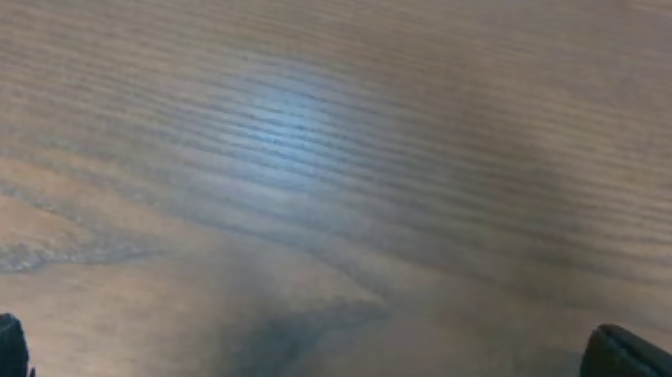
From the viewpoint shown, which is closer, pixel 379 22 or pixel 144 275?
pixel 144 275

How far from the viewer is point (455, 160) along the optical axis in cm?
22.8

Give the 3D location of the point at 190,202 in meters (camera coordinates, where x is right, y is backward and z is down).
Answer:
(-0.051, -0.198, 0.005)

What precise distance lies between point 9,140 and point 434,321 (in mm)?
160

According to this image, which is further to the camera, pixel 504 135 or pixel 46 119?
pixel 504 135

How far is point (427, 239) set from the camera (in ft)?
0.691

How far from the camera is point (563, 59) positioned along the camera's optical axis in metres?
0.264

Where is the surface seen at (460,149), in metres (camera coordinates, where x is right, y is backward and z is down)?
(0.049, -0.231, -0.016)

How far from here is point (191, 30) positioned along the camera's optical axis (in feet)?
0.755

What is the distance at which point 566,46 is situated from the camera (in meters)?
0.267

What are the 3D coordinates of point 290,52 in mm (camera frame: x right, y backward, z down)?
(-19, -235, -57)

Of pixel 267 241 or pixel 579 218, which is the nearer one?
pixel 267 241

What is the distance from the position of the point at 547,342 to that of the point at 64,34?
21.2cm

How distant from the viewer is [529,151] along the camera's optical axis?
0.778 ft

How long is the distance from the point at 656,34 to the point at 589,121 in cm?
7.4

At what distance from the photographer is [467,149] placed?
0.760ft

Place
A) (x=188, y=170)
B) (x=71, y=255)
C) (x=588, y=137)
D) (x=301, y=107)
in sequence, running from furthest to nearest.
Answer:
(x=588, y=137) → (x=301, y=107) → (x=188, y=170) → (x=71, y=255)

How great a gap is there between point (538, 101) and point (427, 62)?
51 millimetres

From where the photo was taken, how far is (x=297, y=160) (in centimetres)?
21.4

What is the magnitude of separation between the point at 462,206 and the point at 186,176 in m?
0.103

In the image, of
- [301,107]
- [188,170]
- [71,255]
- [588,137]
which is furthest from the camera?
[588,137]

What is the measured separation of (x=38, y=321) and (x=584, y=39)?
0.838 feet

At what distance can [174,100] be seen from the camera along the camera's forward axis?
215mm
